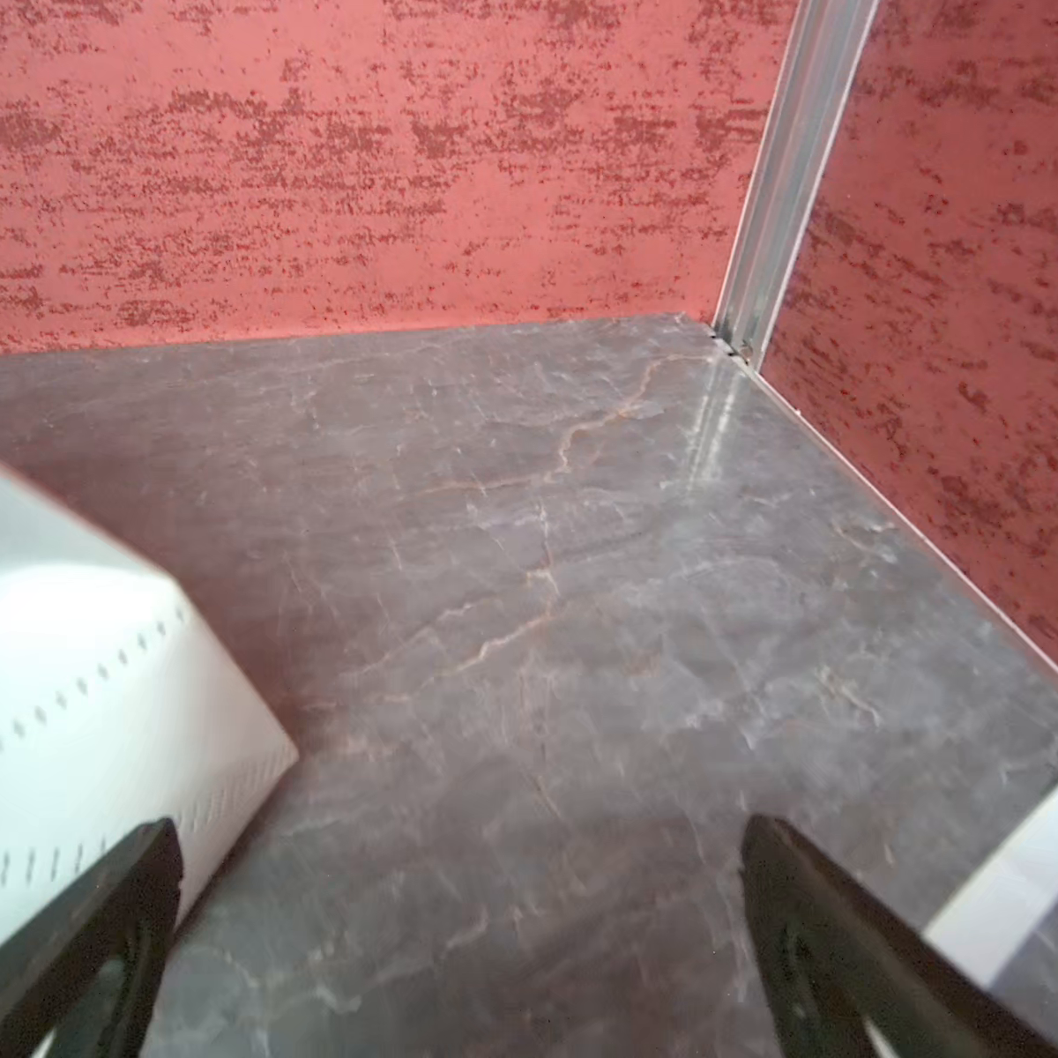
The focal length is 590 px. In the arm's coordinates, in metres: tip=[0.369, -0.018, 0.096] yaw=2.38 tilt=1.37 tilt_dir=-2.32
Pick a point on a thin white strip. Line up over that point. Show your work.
Thin white strip: at (1026, 871)
Spot straight below the gripper: (465, 1029)
Gap right in the picture: about 0.166 m
Gap up in the picture: about 0.035 m
Picture right, in the arm's axes = (cos(yaw), sin(yaw)) = (cos(2.38), sin(2.38)) = (-0.724, 0.690)
Picture up, in the arm's axes = (-sin(yaw), cos(yaw)) = (-0.690, -0.724)
Move = gap right * picture right + gap up * picture up = 0.166 * (-0.724, 0.690) + 0.035 * (-0.690, -0.724) = (-0.144, 0.089) m
New position = tip + move = (0.369, -0.018) + (-0.144, 0.089) = (0.225, 0.071) m
Distance to move = sqrt((-0.144)^2 + 0.089^2) = 0.169 m
Lined up already (within 0.02 m)? 0.169 >= 0.02, so no
